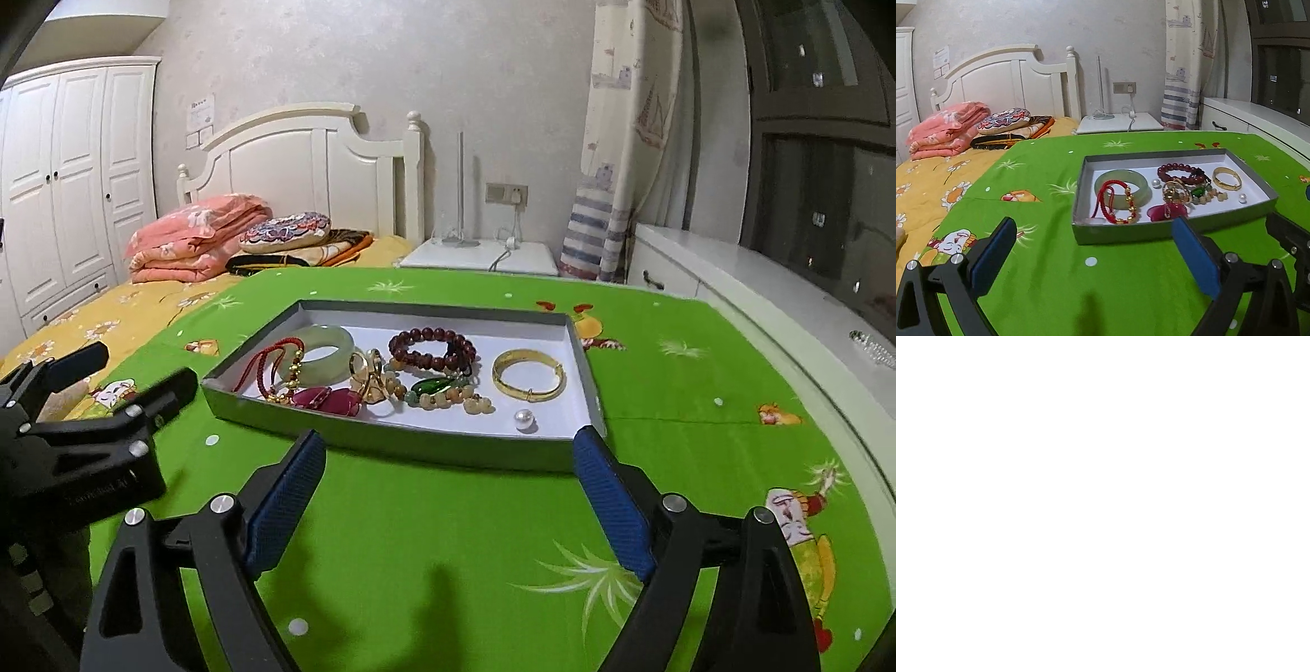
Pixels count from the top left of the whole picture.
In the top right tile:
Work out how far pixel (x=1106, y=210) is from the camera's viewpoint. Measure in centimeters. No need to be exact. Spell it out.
Twenty-three centimetres.
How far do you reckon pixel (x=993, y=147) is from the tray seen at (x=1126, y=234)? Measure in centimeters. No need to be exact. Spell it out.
One hundred eight centimetres.
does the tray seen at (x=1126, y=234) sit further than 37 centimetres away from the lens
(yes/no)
No.
